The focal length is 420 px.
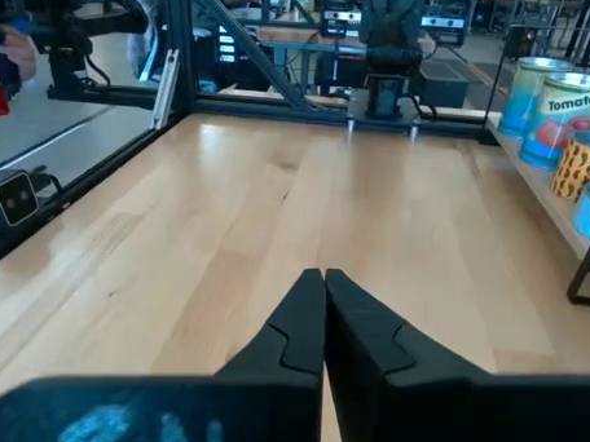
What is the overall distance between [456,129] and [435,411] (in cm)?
74.2

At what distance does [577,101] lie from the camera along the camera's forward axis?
1.498 feet

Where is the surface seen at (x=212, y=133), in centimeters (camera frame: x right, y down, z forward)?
(-13.5, -14.3, 68.3)

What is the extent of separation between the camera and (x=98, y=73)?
81.7cm

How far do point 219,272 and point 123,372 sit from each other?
122 mm

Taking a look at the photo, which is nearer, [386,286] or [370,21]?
[386,286]

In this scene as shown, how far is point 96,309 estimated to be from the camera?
1.069 ft

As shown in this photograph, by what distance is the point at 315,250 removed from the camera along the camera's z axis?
0.411m

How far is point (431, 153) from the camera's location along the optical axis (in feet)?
2.134

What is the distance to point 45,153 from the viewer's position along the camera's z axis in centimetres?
240.9

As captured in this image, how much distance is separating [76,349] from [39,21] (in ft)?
2.263

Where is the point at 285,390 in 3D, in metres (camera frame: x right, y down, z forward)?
(-0.001, 0.014, 0.034)

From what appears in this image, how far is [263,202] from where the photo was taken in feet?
1.606

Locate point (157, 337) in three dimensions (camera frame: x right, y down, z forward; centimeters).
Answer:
(-10.1, 8.6, 30.4)

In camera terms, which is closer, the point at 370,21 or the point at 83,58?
the point at 370,21

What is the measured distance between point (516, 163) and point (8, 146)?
283.2cm

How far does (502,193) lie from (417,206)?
127 mm

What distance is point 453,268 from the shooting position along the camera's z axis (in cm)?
39.7

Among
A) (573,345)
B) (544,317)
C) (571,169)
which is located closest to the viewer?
(573,345)

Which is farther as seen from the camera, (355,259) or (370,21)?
(370,21)

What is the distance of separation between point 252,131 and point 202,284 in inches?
15.86

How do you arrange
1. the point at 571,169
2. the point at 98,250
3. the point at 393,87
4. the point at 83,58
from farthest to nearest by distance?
1. the point at 83,58
2. the point at 393,87
3. the point at 571,169
4. the point at 98,250

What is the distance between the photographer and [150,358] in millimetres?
288
